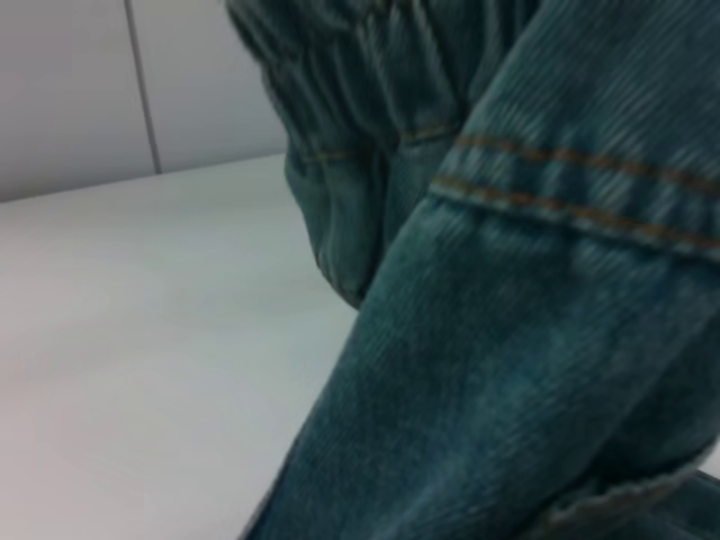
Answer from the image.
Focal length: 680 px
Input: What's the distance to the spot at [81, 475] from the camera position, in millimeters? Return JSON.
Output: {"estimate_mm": 296}
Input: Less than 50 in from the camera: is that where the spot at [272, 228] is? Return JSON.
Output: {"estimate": true}
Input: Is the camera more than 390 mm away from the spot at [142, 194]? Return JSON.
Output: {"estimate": true}
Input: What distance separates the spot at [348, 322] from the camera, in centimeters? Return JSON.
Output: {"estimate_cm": 40.7}
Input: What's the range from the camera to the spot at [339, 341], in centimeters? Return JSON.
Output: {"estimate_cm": 38.7}
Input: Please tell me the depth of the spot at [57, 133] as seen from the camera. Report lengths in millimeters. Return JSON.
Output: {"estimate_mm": 661}
